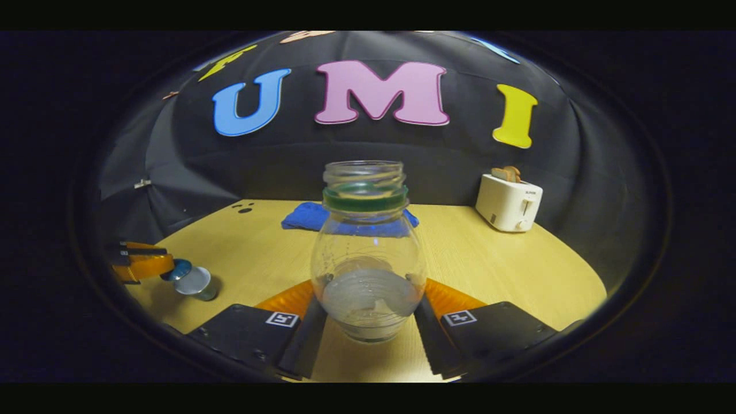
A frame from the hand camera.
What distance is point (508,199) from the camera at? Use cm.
Maybe 41.2 cm.
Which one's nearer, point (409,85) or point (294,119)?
Closer: point (409,85)
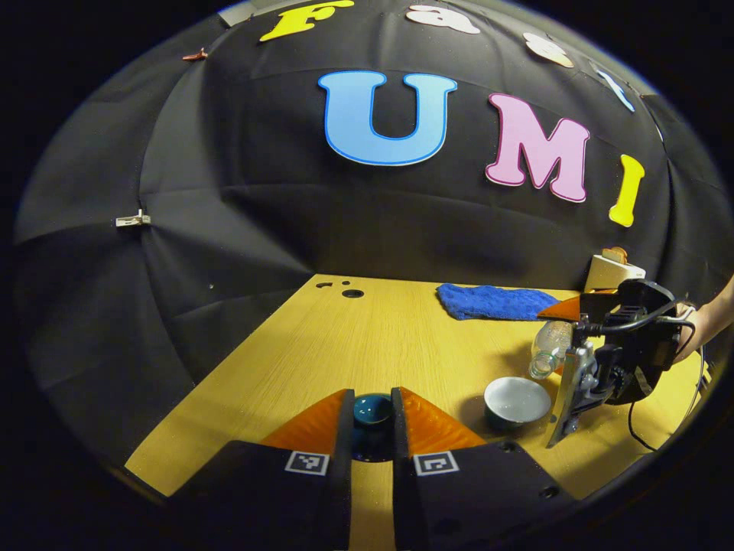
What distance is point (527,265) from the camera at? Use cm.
Maybe 61.7 cm.
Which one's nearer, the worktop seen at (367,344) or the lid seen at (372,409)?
Closer: the lid
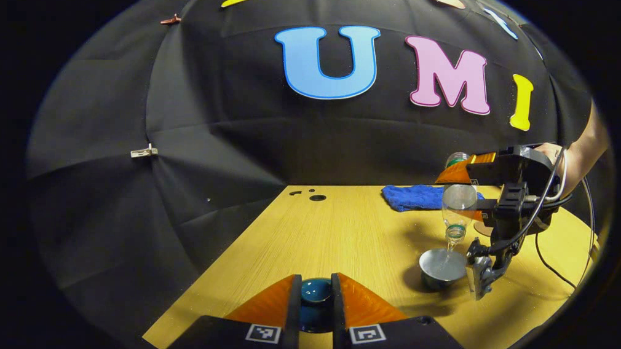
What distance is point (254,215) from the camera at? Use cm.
Maybe 73.8 cm.
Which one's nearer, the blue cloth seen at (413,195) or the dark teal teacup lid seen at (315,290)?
Closer: the dark teal teacup lid
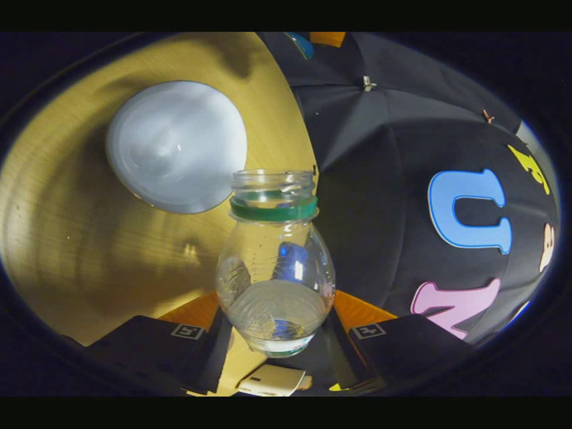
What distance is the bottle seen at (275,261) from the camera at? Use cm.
Maybe 8.1 cm.
